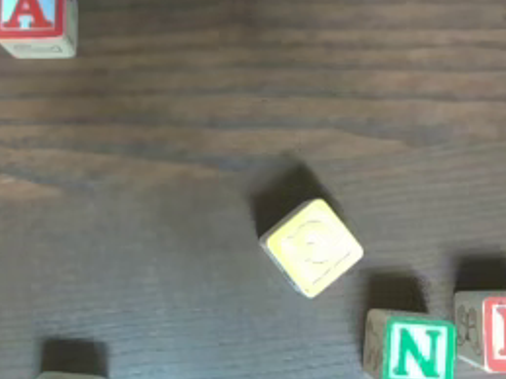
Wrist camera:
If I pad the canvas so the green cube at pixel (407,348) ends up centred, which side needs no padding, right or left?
Left
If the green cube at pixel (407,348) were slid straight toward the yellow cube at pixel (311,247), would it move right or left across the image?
Left
